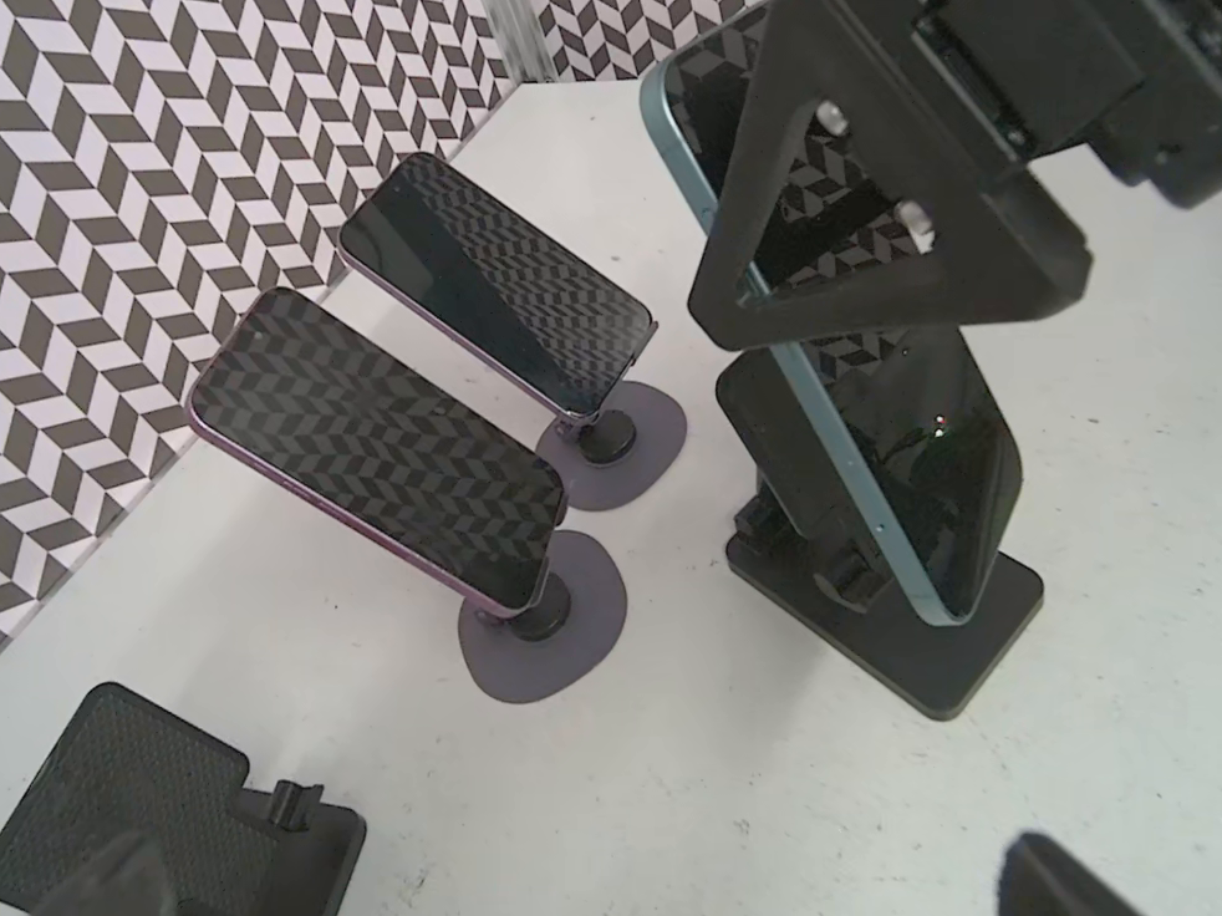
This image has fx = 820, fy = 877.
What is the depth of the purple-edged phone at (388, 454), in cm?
31.4
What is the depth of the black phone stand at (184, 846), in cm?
31.1
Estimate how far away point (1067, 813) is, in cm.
27.8
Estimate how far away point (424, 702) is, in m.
0.388
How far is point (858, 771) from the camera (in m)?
0.308
